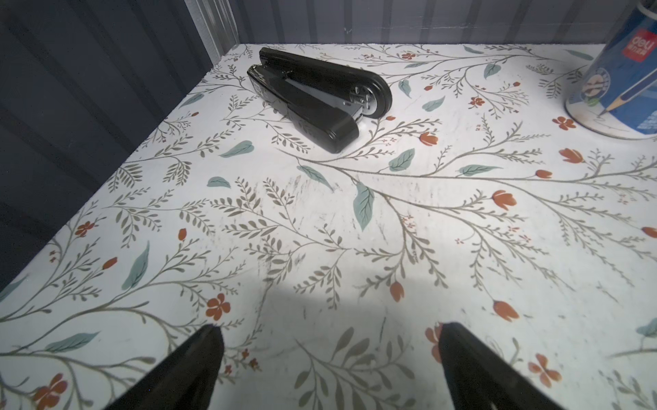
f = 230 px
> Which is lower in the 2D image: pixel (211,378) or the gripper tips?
pixel (211,378)
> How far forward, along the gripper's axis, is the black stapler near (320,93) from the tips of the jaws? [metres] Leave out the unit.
0.182
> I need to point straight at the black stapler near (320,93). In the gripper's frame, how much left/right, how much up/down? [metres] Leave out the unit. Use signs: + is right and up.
(-0.007, 0.077)
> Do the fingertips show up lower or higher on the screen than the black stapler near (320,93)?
lower
